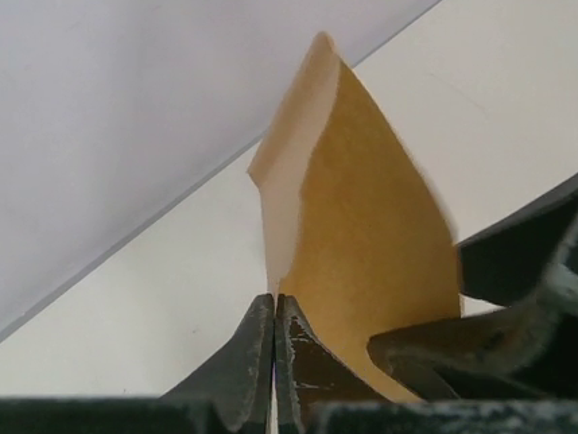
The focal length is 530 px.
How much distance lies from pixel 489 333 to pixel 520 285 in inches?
2.35

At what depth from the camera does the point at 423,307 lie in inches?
6.74

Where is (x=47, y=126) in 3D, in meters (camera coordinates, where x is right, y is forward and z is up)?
(-0.263, 0.573, 0.099)

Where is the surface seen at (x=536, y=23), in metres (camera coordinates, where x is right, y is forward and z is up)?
(0.313, 0.678, 0.244)

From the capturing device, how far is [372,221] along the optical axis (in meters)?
0.16

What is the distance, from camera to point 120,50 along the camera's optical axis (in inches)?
22.30

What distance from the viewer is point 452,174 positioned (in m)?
0.60

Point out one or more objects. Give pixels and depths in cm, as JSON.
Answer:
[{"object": "brown paper coffee filter", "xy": [359, 221], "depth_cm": 16.0}]

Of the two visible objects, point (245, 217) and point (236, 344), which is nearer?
point (236, 344)

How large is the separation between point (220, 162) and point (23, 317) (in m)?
0.34

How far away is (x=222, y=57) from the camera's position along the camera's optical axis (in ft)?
2.09

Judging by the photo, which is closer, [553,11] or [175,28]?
[175,28]

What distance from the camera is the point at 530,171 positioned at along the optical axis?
574 millimetres

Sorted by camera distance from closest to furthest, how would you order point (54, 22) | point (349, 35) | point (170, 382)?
point (54, 22), point (170, 382), point (349, 35)

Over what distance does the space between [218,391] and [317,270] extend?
0.268 ft

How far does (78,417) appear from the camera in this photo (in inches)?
1.30

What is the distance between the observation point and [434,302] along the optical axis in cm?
17.3

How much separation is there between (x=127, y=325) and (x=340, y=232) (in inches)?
21.37
